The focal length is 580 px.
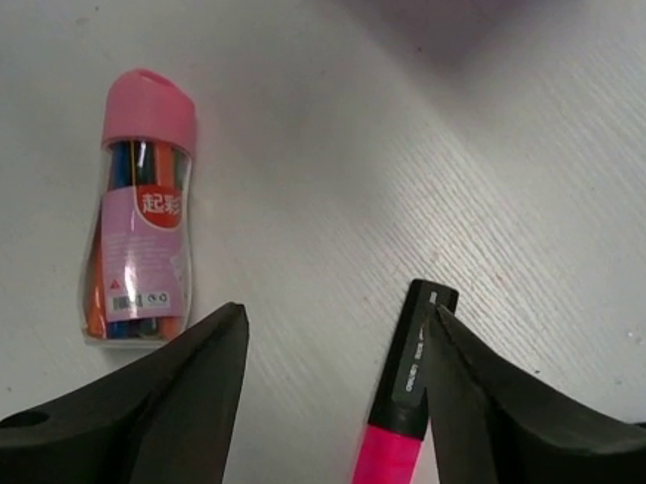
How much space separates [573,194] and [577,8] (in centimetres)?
10.6

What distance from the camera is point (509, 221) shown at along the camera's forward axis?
28.9 centimetres

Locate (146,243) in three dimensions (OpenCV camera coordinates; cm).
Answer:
(-7.8, 0.1, 26.0)

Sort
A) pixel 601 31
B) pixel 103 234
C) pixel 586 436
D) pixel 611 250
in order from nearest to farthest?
1. pixel 586 436
2. pixel 103 234
3. pixel 611 250
4. pixel 601 31

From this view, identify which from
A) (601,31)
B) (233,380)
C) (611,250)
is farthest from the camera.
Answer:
(601,31)

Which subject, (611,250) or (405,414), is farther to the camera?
(611,250)

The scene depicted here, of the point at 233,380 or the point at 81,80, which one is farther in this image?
the point at 81,80

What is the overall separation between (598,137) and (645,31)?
0.222 feet

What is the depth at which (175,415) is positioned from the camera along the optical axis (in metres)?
0.093

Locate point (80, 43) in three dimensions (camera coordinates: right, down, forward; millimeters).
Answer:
(-134, -110, 328)

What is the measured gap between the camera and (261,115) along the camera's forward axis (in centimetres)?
31.1

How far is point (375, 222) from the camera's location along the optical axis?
29.4cm

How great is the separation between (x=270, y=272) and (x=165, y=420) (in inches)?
8.13

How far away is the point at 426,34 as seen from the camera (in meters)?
0.312

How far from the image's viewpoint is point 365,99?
308 mm

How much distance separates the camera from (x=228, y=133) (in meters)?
0.310

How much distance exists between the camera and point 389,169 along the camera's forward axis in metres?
0.299

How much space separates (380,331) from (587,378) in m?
0.104

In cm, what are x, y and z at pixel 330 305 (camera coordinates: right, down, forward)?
(0.4, 3.2, 28.9)

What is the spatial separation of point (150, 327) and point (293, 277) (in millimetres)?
74

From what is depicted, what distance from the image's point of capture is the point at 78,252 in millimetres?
305

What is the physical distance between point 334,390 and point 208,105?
164mm

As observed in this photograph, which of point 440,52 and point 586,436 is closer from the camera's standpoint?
point 586,436
